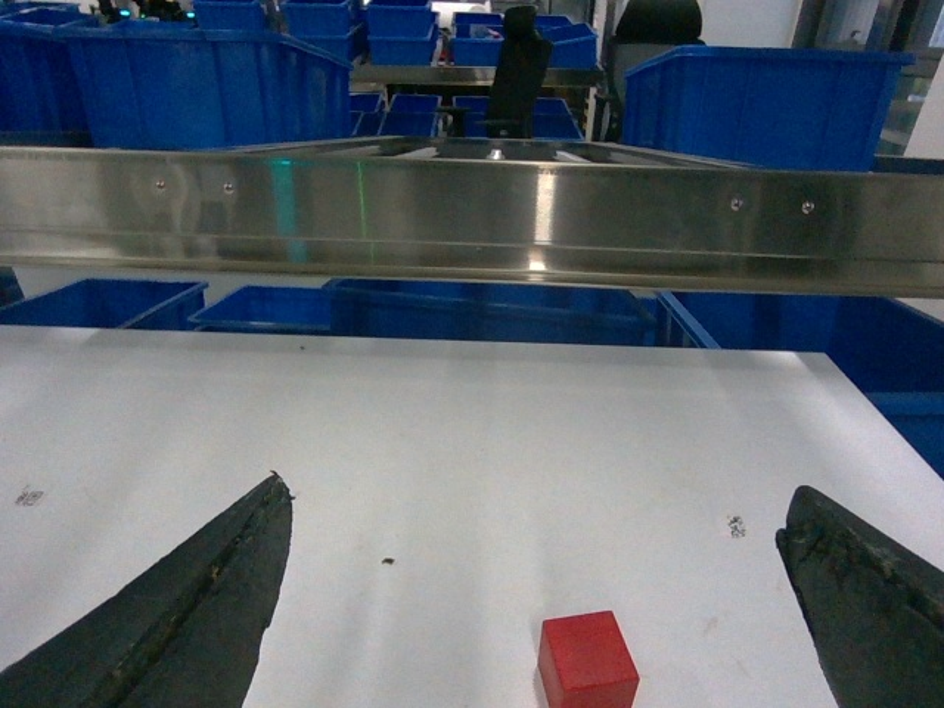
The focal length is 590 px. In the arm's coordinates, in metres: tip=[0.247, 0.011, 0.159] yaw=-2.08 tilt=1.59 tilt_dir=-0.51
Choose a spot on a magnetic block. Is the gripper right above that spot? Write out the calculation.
Magnetic block: pixel (589, 658)
Where the gripper would land: below the image
Error right in the image ≈ 0.039 m
Error up in the image ≈ 0.087 m
Image right, in the arm's axes = (cos(yaw), sin(yaw)) = (cos(-2.08), sin(-2.08)) = (-0.487, -0.873)
Image up, in the arm's axes = (-sin(yaw), cos(yaw)) = (0.873, -0.487)
Move = error right × image right + error up × image up = 0.039 × (-0.487, -0.873) + 0.087 × (0.873, -0.487) = (0.057, -0.076) m
Goal = tip + move = (0.247, 0.011) + (0.057, -0.076) = (0.304, -0.065) m
Length of the move = √(0.057² + (-0.076)²) = 0.095 m
Lined up (within 0.02 m)? 0.095 ≥ 0.02, so no
